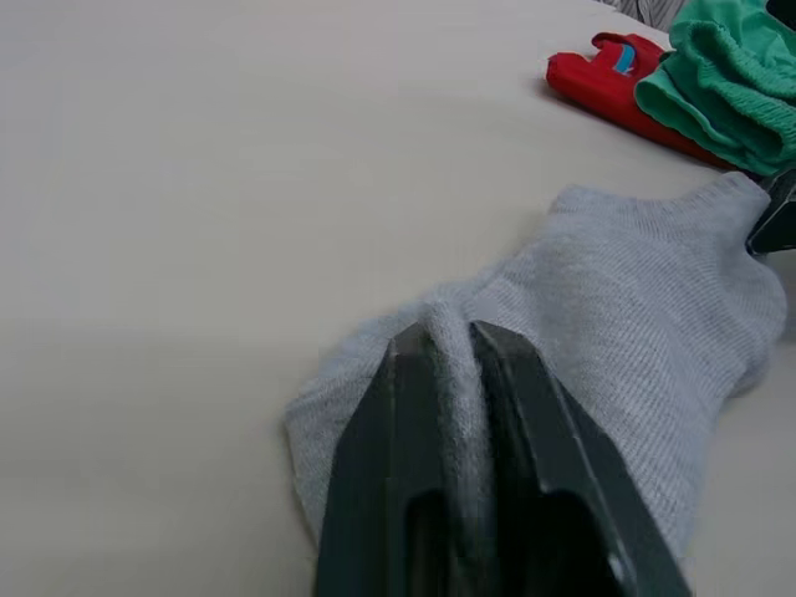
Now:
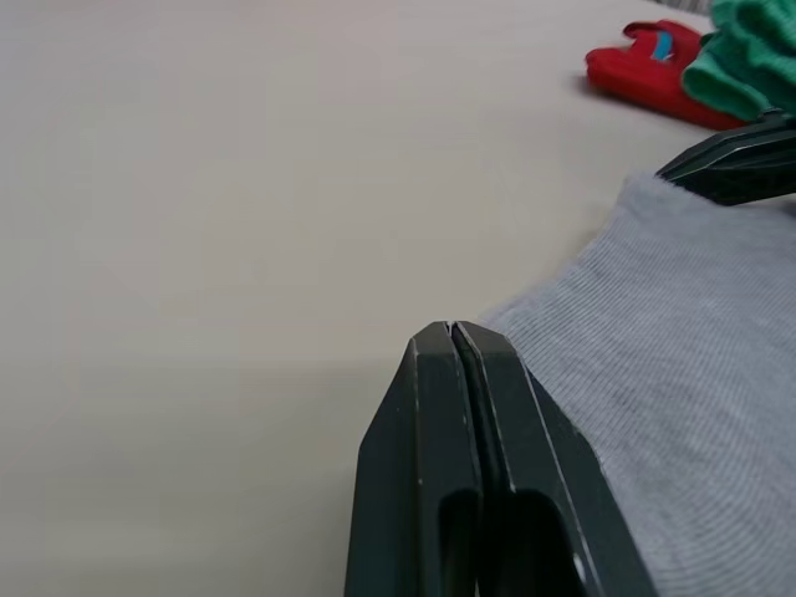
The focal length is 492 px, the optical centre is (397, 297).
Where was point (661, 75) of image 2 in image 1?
[619, 86]
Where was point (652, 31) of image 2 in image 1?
[618, 43]
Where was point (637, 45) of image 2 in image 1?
[601, 55]
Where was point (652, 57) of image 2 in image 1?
[614, 69]
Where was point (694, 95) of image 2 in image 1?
[645, 108]
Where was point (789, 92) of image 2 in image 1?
[731, 116]
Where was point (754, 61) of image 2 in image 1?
[702, 82]
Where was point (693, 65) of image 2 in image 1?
[646, 79]
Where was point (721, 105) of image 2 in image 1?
[669, 121]
